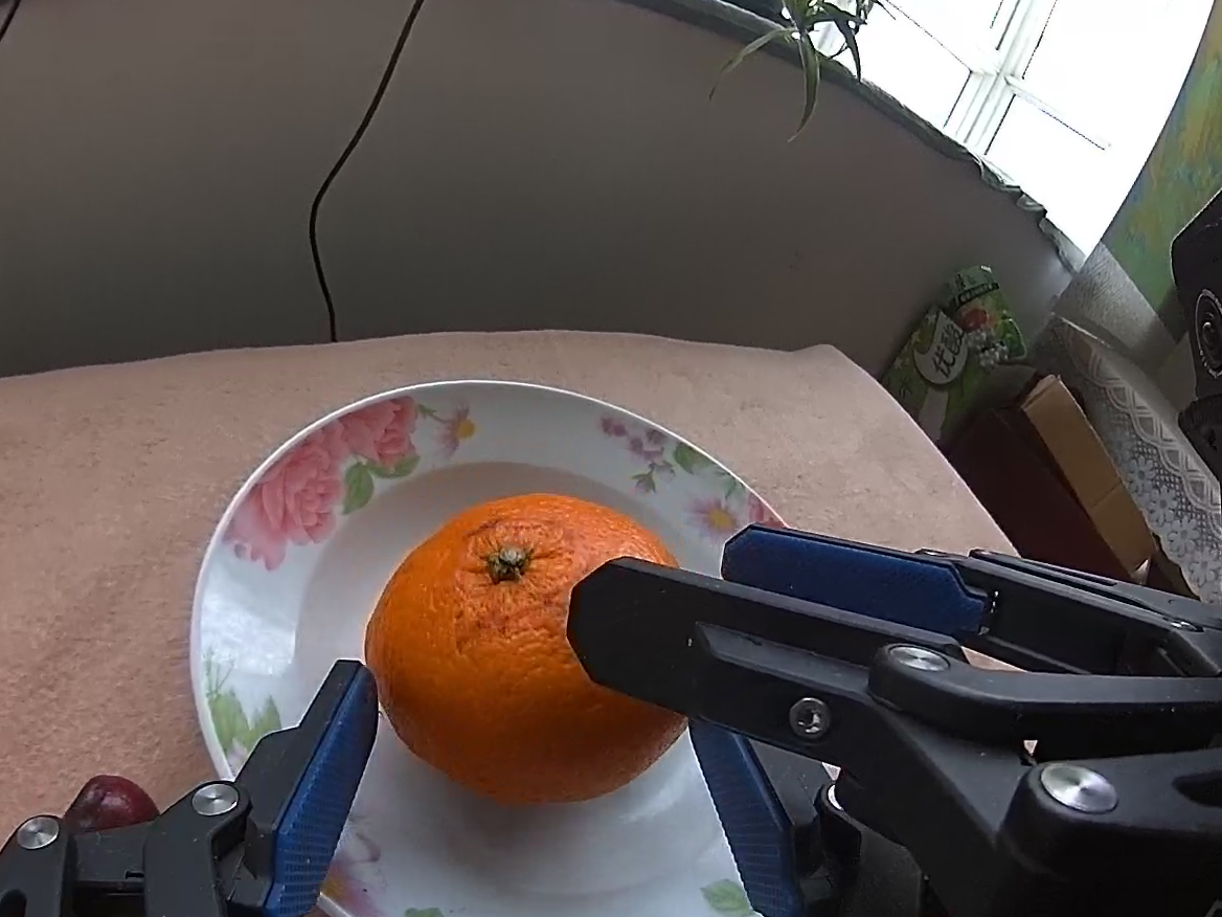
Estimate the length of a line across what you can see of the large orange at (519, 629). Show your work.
Real size: about 6.2 cm
Endpoints: (511, 497), (531, 804)
Size in the image = sqrt((531 - 511)^2 + (804 - 497)^2) = 308 px
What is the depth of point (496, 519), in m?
0.131
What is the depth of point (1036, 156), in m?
1.251
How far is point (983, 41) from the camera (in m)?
1.126
